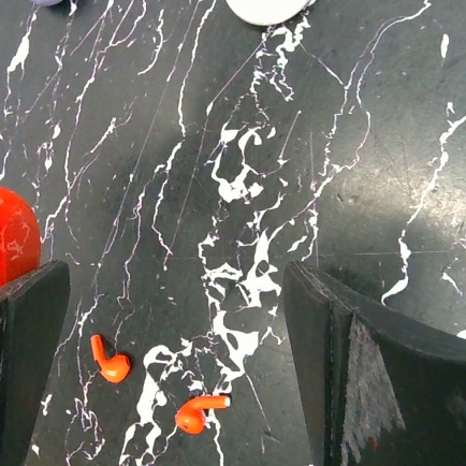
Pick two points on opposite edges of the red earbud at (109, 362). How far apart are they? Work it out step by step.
True span ≈ 2.7 cm
Edges: (91, 348), (126, 375)
Span in pixels = sqrt((126 - 91)^2 + (375 - 348)^2) = 44 px
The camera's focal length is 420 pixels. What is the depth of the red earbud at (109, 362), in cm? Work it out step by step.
Distance = focal length * true span / span in pixels = 420 * 2.7 / 44 = 25.8 cm
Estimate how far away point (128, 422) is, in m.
0.256
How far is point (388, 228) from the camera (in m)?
0.196
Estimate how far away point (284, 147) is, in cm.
21.8
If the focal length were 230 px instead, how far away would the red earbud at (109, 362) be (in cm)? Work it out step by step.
Distance = focal length * true span / span in pixels = 230 * 2.7 / 44 = 14.1 cm
